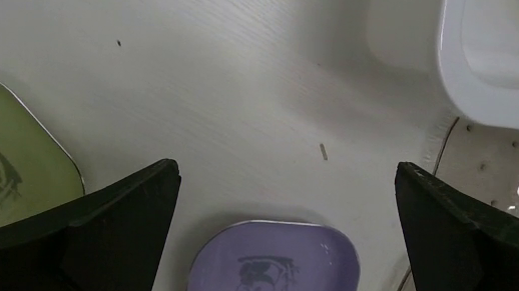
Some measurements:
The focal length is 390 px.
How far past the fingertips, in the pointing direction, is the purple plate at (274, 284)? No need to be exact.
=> 3 centimeters.
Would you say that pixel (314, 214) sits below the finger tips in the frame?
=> Yes.
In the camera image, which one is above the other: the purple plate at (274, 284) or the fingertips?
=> The fingertips.
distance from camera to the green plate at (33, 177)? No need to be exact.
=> 28 centimeters.
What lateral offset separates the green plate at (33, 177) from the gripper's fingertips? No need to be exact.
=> Left: 19 centimeters.
